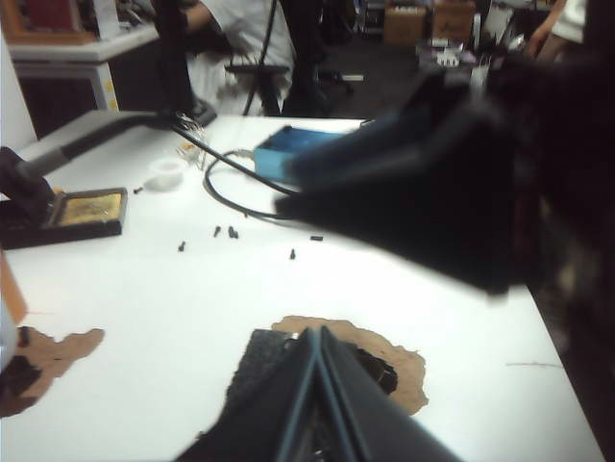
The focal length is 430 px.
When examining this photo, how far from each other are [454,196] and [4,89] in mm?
642

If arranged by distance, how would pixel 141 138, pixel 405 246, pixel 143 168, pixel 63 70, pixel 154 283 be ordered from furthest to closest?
pixel 63 70 > pixel 141 138 > pixel 143 168 > pixel 154 283 > pixel 405 246

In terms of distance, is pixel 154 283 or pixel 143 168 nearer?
pixel 154 283

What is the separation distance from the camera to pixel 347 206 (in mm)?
160

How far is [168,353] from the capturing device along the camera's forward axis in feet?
0.99

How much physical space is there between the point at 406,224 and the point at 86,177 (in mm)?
485

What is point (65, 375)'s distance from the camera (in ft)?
0.94

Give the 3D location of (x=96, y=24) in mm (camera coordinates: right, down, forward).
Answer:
(-578, -547, 1156)

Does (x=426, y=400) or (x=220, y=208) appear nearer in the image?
(x=426, y=400)

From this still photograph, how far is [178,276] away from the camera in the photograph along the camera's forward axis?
36.8 centimetres

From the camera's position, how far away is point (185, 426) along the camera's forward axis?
0.847ft

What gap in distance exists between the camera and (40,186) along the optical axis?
1.378ft

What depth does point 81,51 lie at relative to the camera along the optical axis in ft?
3.51

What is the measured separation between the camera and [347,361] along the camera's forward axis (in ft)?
0.27

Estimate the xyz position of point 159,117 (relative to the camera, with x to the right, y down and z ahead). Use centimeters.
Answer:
(-23.5, -17.2, 66.1)

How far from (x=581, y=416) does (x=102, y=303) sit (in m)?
0.34

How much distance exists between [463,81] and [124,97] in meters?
1.24

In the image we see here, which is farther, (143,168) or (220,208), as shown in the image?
(143,168)

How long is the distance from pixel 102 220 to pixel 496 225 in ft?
1.24

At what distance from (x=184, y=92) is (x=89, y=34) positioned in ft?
2.36

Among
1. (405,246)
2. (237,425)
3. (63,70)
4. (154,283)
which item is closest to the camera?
(237,425)

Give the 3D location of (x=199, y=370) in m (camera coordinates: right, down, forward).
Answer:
(-0.077, 0.092, 0.291)

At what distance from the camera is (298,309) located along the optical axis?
0.34 meters
